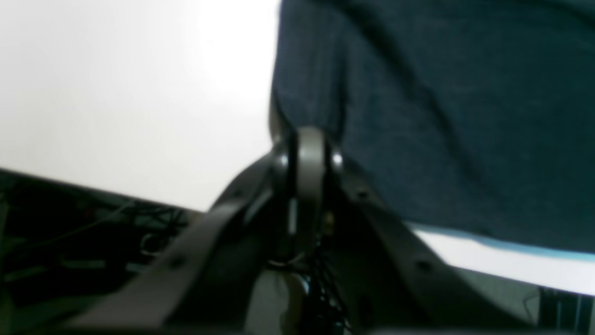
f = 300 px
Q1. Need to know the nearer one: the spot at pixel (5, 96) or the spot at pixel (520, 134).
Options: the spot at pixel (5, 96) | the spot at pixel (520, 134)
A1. the spot at pixel (5, 96)

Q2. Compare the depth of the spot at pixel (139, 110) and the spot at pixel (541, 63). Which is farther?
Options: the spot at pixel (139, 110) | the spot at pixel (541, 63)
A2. the spot at pixel (541, 63)

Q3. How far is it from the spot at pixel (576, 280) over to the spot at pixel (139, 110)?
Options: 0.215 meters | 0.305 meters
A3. 0.215 meters

